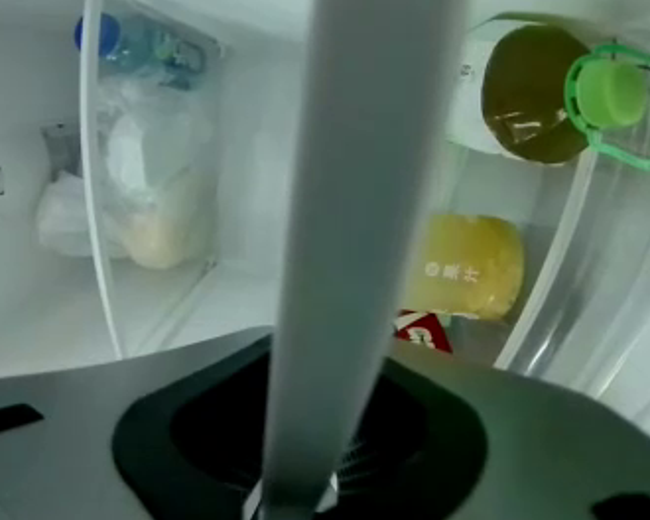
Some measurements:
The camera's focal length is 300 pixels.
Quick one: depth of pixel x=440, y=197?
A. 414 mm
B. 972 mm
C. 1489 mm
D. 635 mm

A.

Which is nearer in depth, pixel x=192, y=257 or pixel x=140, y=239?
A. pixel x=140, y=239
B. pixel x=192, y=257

A.

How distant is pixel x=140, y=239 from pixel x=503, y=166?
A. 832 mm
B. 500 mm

B.

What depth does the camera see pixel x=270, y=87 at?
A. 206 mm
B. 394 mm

B.

